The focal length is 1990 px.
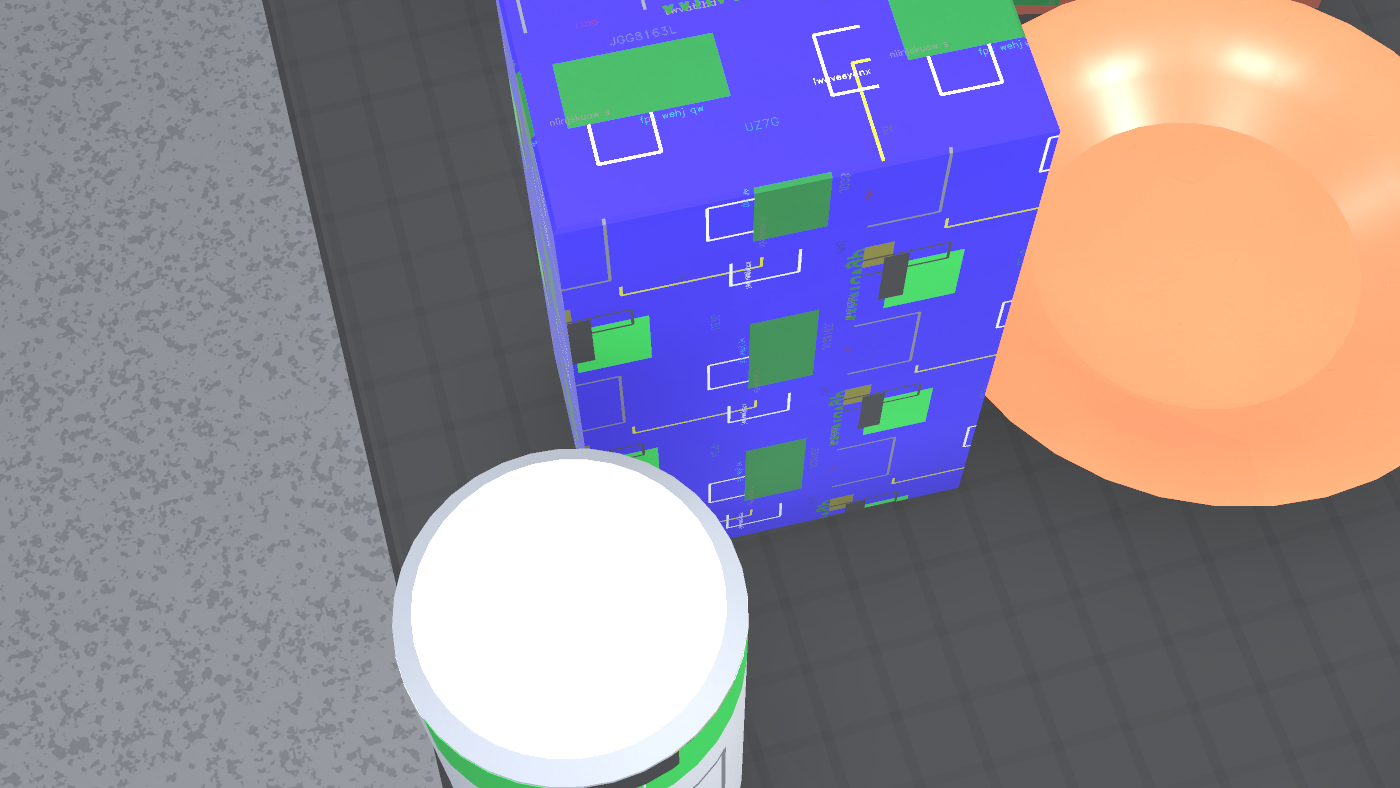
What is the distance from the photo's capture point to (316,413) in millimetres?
1197

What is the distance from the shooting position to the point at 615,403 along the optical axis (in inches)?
16.31

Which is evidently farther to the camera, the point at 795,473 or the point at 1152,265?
the point at 1152,265

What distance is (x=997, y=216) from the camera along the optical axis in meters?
0.379

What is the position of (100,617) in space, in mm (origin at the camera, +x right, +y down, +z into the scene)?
(-344, 128, 1143)

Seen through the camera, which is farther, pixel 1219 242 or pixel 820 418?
pixel 1219 242

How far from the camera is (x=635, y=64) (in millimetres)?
362

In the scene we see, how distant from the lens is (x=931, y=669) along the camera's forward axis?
1.596 ft

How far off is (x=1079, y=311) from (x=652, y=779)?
0.213 metres

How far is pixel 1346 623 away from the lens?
49.1 centimetres

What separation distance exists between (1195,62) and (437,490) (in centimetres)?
23.7

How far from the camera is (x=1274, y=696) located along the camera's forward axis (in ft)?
1.584

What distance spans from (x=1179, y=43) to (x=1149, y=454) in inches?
4.92

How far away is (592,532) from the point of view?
372 millimetres

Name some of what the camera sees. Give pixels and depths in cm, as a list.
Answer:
- plate [1212, 252]: 53.1 cm

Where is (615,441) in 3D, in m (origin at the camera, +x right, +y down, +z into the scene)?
(-0.018, 0.010, 0.431)

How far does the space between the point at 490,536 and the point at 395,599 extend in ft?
0.069

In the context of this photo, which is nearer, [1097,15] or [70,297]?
[1097,15]
